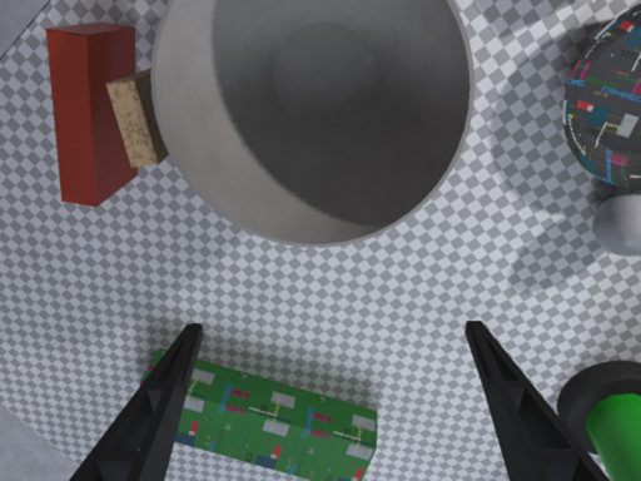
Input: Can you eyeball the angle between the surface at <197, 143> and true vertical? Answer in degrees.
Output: about 20 deg
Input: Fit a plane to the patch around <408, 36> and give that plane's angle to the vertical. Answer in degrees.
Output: about 34 deg
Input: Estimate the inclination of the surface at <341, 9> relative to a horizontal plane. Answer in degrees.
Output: about 50 deg
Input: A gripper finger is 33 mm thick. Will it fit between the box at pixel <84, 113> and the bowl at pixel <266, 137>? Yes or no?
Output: yes
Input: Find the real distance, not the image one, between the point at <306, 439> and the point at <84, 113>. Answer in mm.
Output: about 303 mm
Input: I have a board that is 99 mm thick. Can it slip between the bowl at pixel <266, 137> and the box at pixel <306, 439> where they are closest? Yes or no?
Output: yes
